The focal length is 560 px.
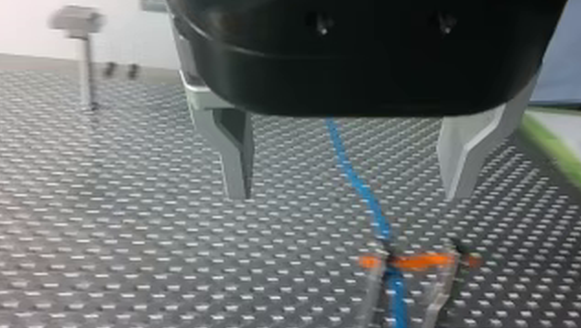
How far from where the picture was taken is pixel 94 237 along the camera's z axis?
43.8 centimetres

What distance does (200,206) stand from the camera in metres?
0.49

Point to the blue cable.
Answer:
[360, 185]

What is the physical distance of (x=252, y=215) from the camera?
48.8 centimetres

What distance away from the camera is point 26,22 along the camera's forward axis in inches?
46.06

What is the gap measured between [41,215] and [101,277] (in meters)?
0.09

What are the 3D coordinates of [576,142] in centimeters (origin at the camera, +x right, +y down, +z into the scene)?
(38.7, -3.0, 74.5)

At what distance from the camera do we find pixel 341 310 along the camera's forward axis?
0.40 metres

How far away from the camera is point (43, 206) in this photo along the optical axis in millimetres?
463

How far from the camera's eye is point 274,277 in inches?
16.43

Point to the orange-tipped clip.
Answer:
(411,261)

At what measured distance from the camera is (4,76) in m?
0.69

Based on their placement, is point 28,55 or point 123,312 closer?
point 123,312

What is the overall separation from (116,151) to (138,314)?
0.23 m

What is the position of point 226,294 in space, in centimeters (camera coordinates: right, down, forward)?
(-4.5, 9.2, 39.5)

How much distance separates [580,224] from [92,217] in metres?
0.46

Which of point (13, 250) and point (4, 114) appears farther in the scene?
point (4, 114)

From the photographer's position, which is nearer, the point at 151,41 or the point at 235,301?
the point at 235,301

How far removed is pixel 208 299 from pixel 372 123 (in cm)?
39.0
